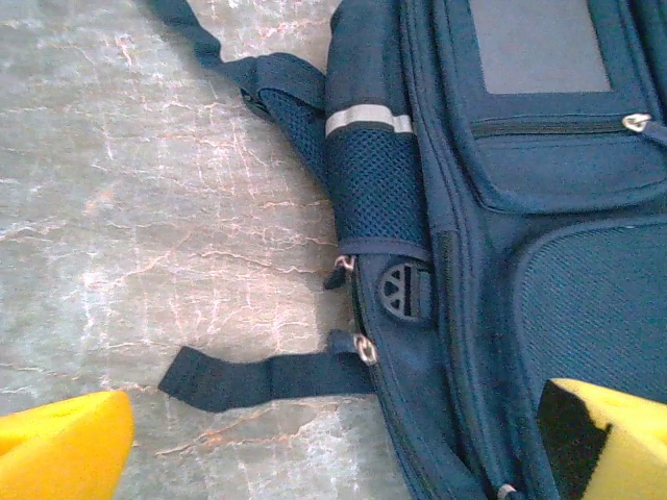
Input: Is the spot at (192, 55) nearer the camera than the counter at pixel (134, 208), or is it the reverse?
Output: the counter at pixel (134, 208)
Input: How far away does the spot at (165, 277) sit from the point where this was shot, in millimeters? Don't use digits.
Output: two hundred twenty-eight millimetres
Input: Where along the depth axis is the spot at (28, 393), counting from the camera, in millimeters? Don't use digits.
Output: one hundred ninety-six millimetres
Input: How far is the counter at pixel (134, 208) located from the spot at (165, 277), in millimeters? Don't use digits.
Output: forty-four millimetres
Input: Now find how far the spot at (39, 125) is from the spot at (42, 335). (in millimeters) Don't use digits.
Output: one hundred nineteen millimetres
